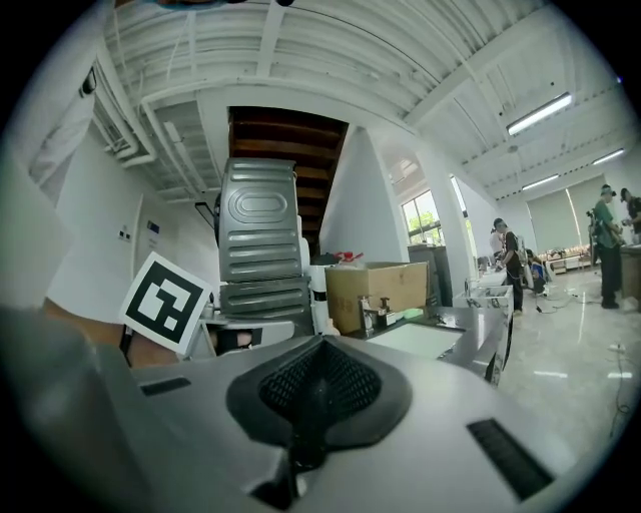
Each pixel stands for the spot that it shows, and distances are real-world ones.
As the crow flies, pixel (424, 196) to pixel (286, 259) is 4.18 m.
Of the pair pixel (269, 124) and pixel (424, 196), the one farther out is pixel (424, 196).
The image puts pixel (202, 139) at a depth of 1.24 m.
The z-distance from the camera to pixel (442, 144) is 1.72 m.
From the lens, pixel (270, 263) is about 0.84 m away.
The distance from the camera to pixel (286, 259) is 0.88 m.
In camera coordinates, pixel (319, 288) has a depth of 1.60 m.
